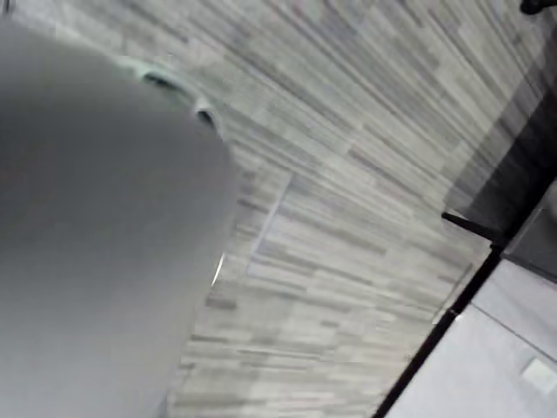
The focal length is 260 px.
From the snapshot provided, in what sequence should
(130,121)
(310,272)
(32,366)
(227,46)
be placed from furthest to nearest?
(310,272) > (227,46) > (130,121) > (32,366)

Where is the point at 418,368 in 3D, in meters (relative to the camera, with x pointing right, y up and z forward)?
(0.520, -0.597, 1.037)

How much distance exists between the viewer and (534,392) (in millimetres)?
897

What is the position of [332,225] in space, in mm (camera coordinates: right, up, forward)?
(140, -24, 782)

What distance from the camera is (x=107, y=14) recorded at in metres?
0.470

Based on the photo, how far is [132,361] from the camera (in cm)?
9.9

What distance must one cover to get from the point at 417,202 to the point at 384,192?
0.524 feet

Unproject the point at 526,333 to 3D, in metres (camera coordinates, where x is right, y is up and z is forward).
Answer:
(0.871, -0.421, 0.948)

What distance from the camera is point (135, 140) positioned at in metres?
0.097

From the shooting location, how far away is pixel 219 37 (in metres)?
0.548

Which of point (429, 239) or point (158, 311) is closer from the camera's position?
point (158, 311)

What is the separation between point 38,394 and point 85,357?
20mm

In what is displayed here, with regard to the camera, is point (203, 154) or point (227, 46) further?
point (227, 46)

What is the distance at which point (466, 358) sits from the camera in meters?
1.077

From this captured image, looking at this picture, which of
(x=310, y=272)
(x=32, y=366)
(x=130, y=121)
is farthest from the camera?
(x=310, y=272)

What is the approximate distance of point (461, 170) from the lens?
96.2 cm

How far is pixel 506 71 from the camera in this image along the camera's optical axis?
0.879 meters

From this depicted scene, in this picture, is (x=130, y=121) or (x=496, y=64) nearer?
(x=130, y=121)

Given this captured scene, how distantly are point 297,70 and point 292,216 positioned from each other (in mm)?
360

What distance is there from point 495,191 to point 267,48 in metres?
1.100

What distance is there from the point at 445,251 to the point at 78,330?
45.67 inches

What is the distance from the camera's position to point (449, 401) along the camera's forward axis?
105.2cm

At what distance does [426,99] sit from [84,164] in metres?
0.935
